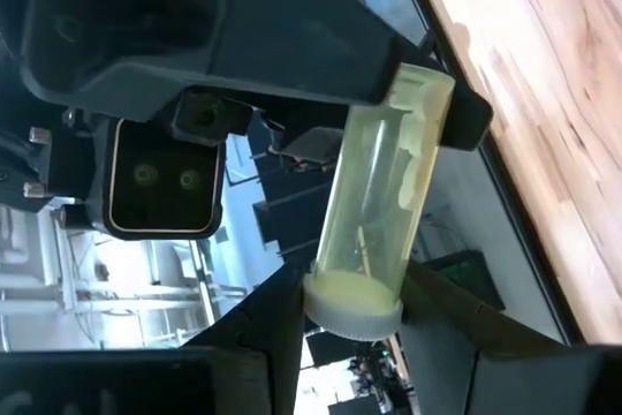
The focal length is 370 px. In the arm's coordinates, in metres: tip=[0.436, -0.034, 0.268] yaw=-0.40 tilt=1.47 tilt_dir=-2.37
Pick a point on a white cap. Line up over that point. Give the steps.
White cap: pixel (353, 307)
Spot straight below the gripper: right of the picture
Offset right in the picture ≈ 0.005 m (measured parallel to the ground, though from here the point appears left of the landing spot)
Offset up in the picture ≈ 0.023 m
Picture right, in the arm's axes = (cos(yaw), sin(yaw)) = (cos(-0.40), sin(-0.40)) = (0.921, -0.389)
Picture up, in the arm's axes = (-sin(yaw), cos(yaw)) = (0.389, 0.921)
Move = offset right * picture right + offset up * picture up = 0.005 * (0.921, -0.389) + 0.023 * (0.389, 0.921) = (0.014, 0.019) m
New position = tip + move = (0.436, -0.034) + (0.014, 0.019) = (0.450, -0.015) m
Distance to move = sqrt(0.014^2 + 0.019^2) = 0.024 m
Lined up already (within 0.02 m)? 0.024 >= 0.02, so no
